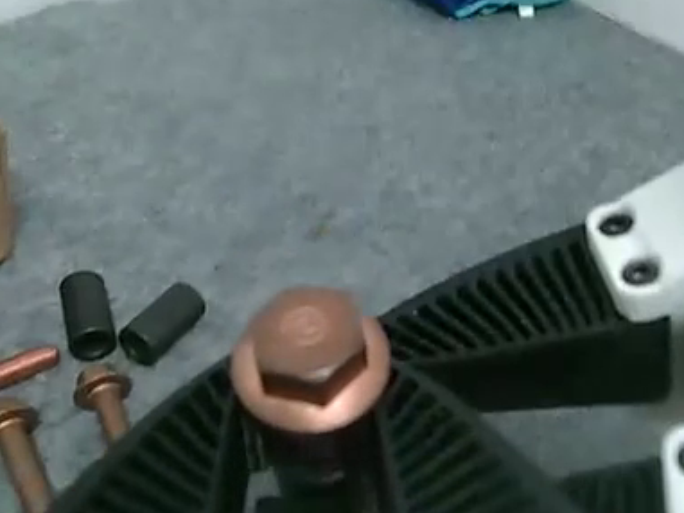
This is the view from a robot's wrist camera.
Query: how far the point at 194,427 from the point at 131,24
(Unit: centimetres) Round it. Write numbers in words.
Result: forty-seven centimetres
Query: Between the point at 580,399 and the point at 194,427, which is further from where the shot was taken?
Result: the point at 580,399
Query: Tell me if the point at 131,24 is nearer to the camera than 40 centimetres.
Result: nope
